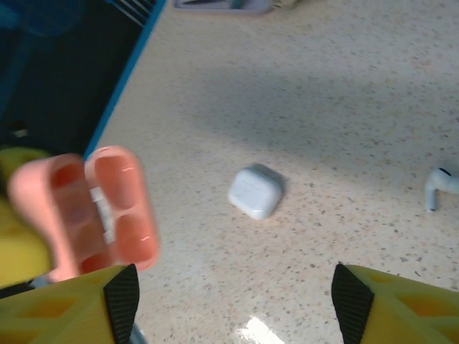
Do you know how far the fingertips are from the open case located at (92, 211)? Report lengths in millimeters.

67 mm.

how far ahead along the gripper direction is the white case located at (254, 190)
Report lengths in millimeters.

181 mm.

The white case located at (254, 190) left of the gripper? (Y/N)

N.

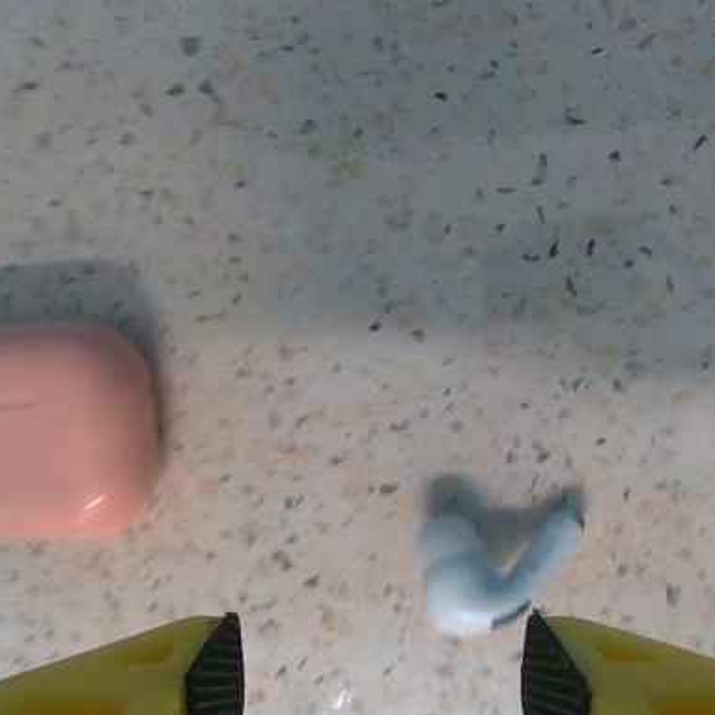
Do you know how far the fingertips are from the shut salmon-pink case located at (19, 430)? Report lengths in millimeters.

88 mm.

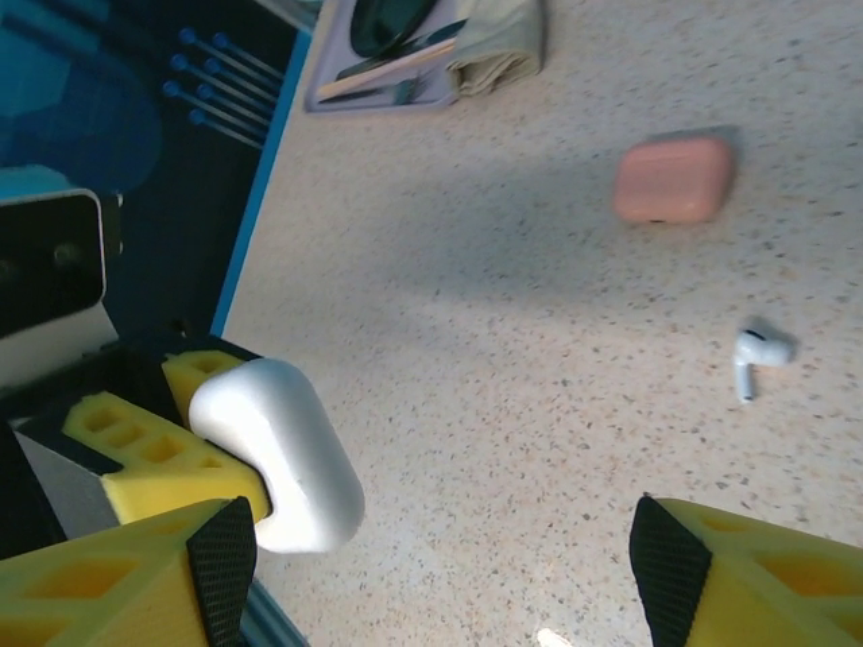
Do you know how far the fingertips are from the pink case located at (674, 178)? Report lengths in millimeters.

239 mm.

